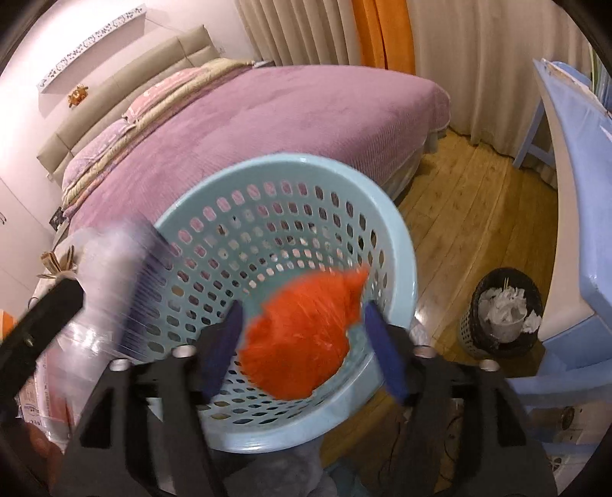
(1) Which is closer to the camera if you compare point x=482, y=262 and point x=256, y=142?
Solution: Point x=256, y=142.
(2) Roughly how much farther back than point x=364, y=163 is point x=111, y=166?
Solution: 46.2 cm.
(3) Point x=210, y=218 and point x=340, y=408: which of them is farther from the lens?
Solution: Point x=210, y=218.
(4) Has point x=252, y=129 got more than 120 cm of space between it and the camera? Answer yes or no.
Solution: No.
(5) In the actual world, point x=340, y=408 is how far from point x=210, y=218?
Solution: 24.6 cm.
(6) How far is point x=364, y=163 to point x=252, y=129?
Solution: 36.5 cm.
